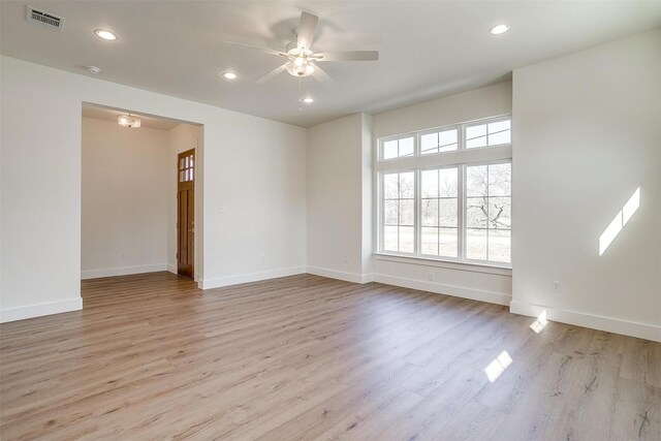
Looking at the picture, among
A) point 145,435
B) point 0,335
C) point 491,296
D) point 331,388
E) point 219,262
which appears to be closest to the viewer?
point 145,435

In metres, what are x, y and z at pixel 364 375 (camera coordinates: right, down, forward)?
(0.26, 1.21, 2.56)

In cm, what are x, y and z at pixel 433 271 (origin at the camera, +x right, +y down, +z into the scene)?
(164, 81, 523)

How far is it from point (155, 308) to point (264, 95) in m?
3.37

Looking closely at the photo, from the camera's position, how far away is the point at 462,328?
3.57 metres

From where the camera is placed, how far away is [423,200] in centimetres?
542

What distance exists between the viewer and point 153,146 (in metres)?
7.03

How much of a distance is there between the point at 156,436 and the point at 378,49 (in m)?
3.79

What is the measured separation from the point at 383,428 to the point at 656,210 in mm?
3412

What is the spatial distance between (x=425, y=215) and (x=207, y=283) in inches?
148

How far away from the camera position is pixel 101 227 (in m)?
6.43

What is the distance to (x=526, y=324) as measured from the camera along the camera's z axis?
368 cm

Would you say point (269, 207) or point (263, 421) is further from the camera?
point (269, 207)

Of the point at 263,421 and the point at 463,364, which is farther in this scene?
the point at 463,364

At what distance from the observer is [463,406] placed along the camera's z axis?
2.16 m

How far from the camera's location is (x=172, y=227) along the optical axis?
23.2 feet

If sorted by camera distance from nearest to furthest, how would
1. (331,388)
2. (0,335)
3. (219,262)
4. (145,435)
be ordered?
(145,435)
(331,388)
(0,335)
(219,262)

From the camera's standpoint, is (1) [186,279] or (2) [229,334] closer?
(2) [229,334]

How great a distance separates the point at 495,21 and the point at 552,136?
62.4 inches

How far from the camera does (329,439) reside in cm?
184

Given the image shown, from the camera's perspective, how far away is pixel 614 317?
11.3 feet

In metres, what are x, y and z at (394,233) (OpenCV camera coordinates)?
(1.14, 0.24, 5.87)

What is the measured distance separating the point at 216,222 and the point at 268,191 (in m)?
1.20
